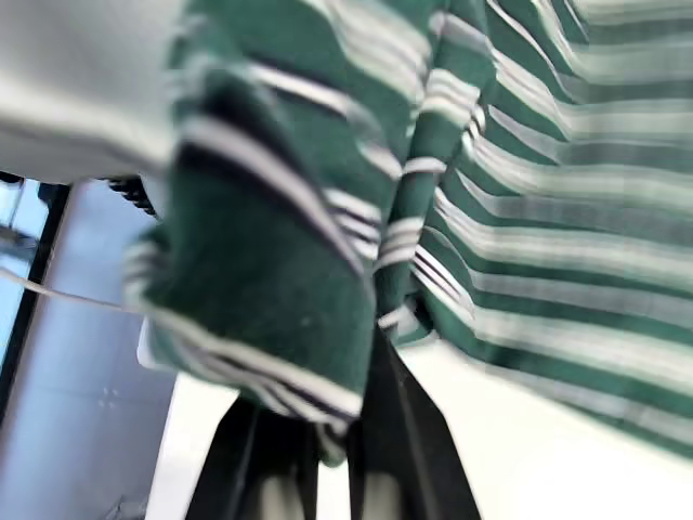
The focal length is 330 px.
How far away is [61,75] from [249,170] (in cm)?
5.5

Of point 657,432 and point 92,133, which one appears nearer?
point 92,133

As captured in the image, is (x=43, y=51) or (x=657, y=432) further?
(x=657, y=432)

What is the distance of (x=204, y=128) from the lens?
2.50 inches

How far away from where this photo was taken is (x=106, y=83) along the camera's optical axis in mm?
79

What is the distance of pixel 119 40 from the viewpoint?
7.5 centimetres

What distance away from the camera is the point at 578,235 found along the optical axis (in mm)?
141

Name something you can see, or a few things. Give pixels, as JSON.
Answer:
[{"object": "cloth", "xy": [280, 238]}]

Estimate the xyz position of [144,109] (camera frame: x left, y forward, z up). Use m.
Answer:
(0.047, 0.079, 0.042)

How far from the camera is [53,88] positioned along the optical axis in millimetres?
76

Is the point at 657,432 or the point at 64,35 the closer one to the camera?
the point at 64,35

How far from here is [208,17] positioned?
0.06 metres

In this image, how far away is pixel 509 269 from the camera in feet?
0.46

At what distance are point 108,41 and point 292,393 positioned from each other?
0.09 m

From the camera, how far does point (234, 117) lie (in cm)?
6.4

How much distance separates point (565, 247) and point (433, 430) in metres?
0.12

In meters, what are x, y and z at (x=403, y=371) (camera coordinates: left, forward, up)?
(-0.012, 0.064, -0.016)
